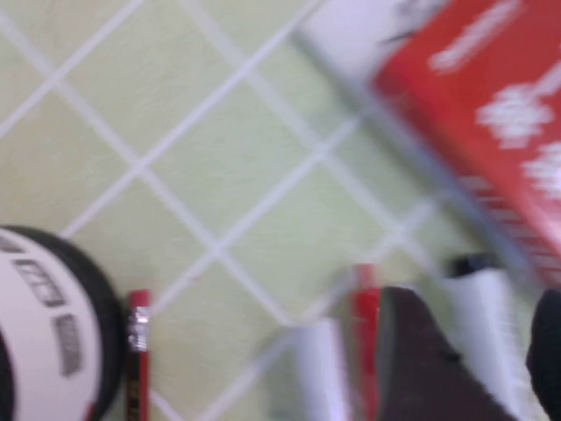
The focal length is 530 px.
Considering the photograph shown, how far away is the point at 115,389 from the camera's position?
0.177 meters

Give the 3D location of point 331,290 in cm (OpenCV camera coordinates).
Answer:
(1.9, 2.5, 18.2)

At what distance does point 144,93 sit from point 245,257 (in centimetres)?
6.6

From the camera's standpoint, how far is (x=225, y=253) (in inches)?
7.15

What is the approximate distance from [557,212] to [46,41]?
0.175 metres

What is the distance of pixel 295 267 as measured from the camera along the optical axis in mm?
182

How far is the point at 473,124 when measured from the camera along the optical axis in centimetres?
16.4

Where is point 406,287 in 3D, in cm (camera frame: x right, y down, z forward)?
(4.5, 2.4, 18.2)

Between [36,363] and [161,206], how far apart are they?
72 mm

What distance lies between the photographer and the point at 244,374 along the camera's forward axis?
18.1cm

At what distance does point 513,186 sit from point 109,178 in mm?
131

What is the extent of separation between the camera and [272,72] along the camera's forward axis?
182mm

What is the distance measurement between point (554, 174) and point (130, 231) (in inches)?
5.40

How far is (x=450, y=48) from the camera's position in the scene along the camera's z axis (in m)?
0.163

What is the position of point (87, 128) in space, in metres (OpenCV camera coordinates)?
(-0.064, -0.030, 0.181)

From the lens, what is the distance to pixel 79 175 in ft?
0.595

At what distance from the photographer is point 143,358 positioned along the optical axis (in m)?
0.176

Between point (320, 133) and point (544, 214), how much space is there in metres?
0.075
